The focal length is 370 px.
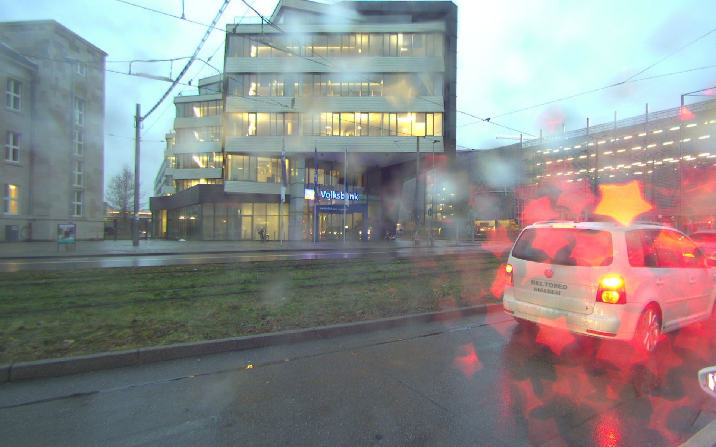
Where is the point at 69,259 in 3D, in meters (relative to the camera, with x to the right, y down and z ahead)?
(-13.76, 1.49, 17.35)

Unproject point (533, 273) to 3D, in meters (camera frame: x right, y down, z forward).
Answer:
(2.31, 0.62, 4.92)

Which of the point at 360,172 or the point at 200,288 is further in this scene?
the point at 360,172

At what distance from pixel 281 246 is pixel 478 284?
14.3 m

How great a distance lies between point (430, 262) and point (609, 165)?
78585 millimetres

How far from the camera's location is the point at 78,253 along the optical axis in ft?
51.7

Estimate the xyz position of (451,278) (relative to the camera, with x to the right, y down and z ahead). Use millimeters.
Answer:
(2334, 1308, 9478)

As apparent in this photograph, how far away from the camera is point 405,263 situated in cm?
1383

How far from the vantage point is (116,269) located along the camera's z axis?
36.9ft

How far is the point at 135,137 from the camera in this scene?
2382 cm

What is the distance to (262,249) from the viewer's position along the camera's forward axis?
65.0ft

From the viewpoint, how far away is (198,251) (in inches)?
713

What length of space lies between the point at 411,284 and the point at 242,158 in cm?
3140

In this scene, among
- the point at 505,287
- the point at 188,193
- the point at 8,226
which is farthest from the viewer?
the point at 188,193

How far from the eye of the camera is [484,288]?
26.9 ft

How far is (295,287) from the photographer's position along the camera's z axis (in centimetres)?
822

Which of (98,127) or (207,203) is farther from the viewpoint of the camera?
(207,203)

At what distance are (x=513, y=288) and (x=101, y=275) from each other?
33.7 ft

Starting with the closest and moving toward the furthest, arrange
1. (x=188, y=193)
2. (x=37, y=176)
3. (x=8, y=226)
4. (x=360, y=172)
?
(x=8, y=226)
(x=37, y=176)
(x=188, y=193)
(x=360, y=172)

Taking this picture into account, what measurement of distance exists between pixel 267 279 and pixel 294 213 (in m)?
27.2

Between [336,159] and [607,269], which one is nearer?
[607,269]

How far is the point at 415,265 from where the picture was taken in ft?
43.2

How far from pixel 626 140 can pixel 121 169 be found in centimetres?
9968
